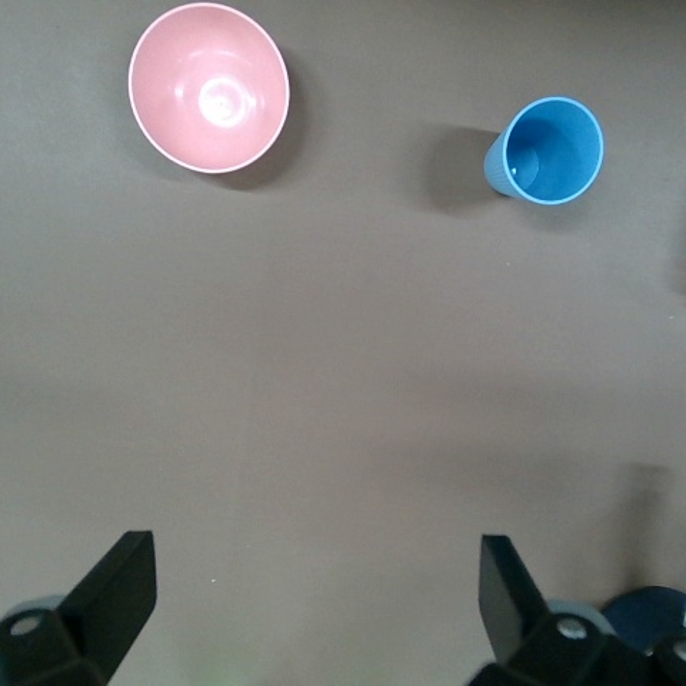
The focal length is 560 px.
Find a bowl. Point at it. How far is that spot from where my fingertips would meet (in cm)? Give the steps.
Where the fingertips would meet: at (322, 546), depth ≈ 16.4 cm
Bowl: at (207, 79), depth ≈ 50.4 cm
Forward = object depth − fingertip depth = 50.4 − 16.4 = 34.0 cm
Right of the fingertips ≈ -12.8 cm
Down from the fingertips ≈ -30.4 cm
Total distance = √(forward² + right² + down²) = √(34.0² + (-12.8)² + (-30.4)²) = 47.4 cm
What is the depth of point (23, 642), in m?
0.100
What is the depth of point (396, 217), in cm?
55.2
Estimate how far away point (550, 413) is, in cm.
60.5
